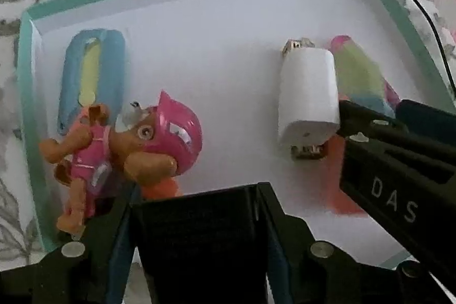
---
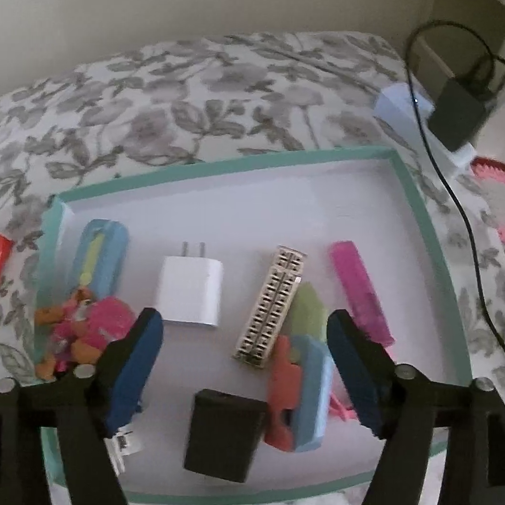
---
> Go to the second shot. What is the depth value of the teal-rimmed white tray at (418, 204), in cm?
19.3 cm.
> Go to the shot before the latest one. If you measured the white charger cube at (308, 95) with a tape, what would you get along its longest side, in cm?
5.2 cm.
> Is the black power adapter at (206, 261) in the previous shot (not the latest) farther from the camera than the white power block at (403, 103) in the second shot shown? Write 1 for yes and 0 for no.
0
